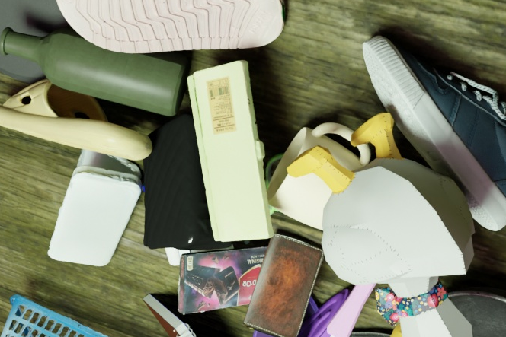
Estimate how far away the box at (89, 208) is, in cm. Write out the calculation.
Edge pixels: (115, 157), (75, 263)
Real size ≈ 15.9 cm
Size in the image = √((115 - 75)² + (263 - 157)²) = 113 px
Focal length ≈ 700 px
Depth = focal length × real size / size in the image = 700 × 15.9 / 113 = 98.5 cm
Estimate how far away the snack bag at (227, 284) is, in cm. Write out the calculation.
Edge pixels: (178, 284), (258, 277)
Real size ≈ 10.1 cm
Size in the image = √((258 - 178)² + (284 - 277)²) = 80 px
Depth = focal length × real size / size in the image = 700 × 10.1 / 80 = 88.4 cm
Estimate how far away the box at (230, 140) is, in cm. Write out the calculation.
Edge pixels: (217, 65), (246, 240)
Real size ≈ 19.5 cm
Size in the image = √((246 - 217)² + (240 - 65)²) = 177 px
Depth = focal length × real size / size in the image = 700 × 19.5 / 177 = 77.1 cm
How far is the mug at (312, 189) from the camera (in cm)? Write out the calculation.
Edge pixels: (347, 127), (285, 215)
Real size ≈ 12.0 cm
Size in the image = √((347 - 285)² + (215 - 127)²) = 108 px
Depth = focal length × real size / size in the image = 700 × 12.0 / 108 = 77.8 cm
